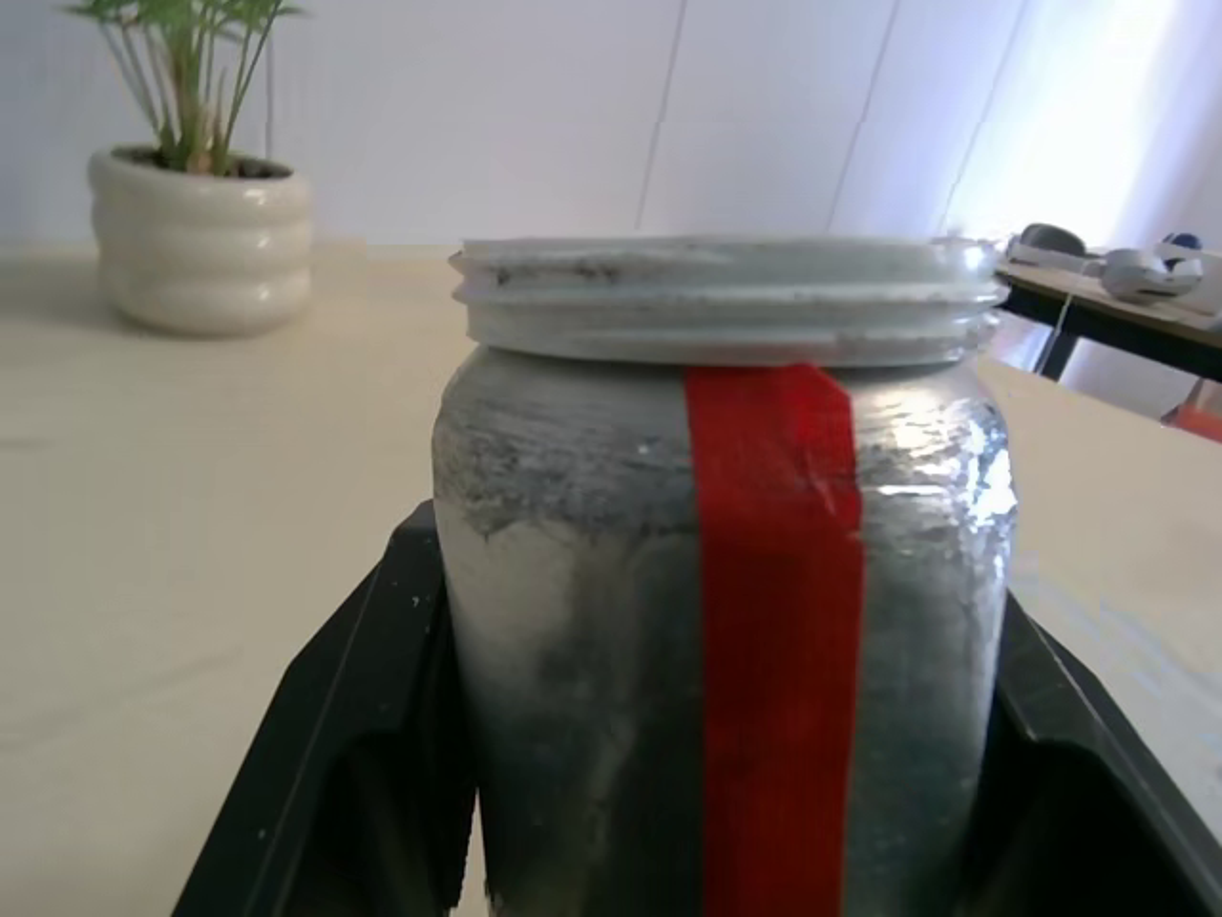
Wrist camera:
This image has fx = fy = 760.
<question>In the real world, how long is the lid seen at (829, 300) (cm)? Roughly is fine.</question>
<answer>Maybe 4 centimetres.</answer>
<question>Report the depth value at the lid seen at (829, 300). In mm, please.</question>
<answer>Close to 57 millimetres.</answer>
